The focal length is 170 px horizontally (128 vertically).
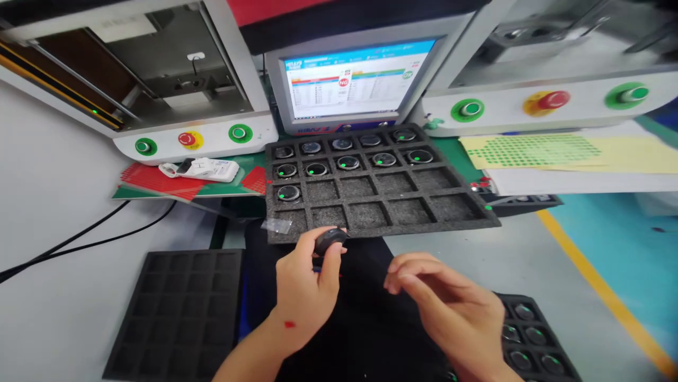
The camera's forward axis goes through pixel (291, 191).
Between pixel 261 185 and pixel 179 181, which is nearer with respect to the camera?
pixel 261 185

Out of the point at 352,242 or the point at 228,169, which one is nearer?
the point at 352,242

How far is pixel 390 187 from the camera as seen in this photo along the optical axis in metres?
0.32

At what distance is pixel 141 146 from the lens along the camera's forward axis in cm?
41.8

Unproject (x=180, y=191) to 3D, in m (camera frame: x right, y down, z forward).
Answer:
(-0.275, -0.001, 0.418)

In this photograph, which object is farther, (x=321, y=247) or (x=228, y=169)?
(x=228, y=169)

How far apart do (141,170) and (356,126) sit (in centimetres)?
58.6

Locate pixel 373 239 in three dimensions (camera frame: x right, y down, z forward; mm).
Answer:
(177, 139, 368)

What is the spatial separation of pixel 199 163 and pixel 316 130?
0.29 m

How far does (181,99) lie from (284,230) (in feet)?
1.60

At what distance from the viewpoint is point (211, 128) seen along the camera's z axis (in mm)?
407

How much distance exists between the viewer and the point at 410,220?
11.27 inches

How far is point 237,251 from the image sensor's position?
1.661 feet

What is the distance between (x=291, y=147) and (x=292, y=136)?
5.6 centimetres

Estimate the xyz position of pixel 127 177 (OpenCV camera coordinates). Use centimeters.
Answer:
(-45.6, -5.3, 47.2)

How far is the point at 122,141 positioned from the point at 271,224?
0.47m

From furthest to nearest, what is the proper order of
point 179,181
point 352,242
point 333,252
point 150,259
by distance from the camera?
point 150,259
point 179,181
point 352,242
point 333,252

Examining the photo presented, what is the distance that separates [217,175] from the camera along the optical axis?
1.288 ft

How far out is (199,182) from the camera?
42.1 cm

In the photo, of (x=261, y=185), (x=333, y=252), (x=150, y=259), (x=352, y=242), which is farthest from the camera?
(x=150, y=259)

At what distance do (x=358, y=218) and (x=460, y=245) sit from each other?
0.96 m

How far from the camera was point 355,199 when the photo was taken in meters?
0.31

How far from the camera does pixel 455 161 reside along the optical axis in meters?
0.35
